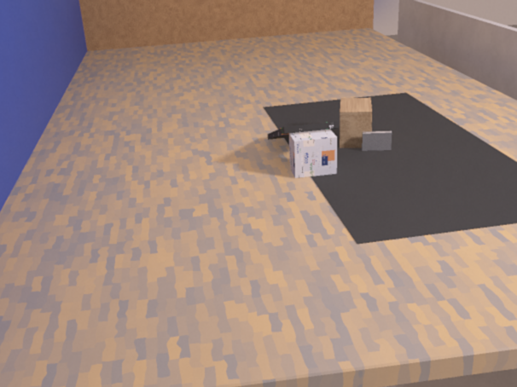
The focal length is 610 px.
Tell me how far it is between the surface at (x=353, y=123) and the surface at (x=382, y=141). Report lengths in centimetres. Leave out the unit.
6.3
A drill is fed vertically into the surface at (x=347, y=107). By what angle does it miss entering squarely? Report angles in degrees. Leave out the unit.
1
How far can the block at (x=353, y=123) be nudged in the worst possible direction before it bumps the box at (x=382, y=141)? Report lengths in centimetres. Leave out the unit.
0.9
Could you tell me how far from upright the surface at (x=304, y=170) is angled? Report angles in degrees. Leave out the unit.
0
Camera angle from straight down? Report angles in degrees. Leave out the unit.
66
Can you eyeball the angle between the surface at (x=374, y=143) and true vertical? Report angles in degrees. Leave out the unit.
0
